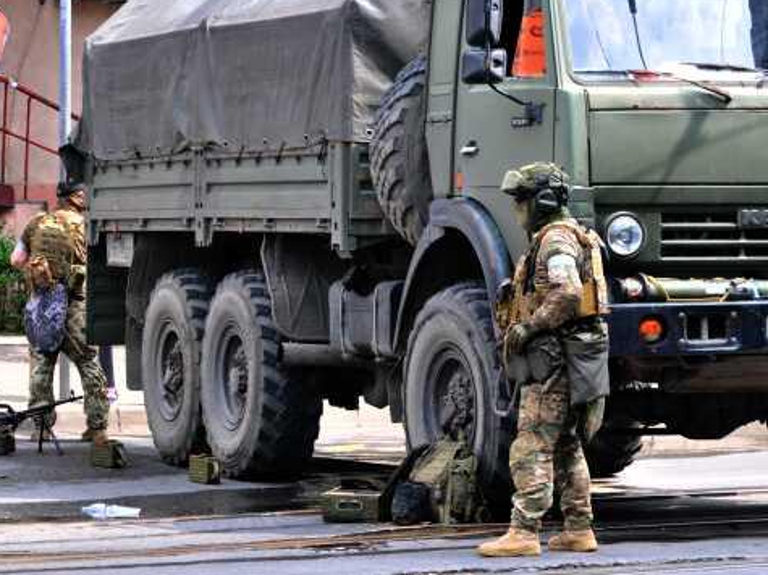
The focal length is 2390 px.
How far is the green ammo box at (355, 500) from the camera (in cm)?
1192.2
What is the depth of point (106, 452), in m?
15.055
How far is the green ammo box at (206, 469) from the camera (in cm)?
1430.5
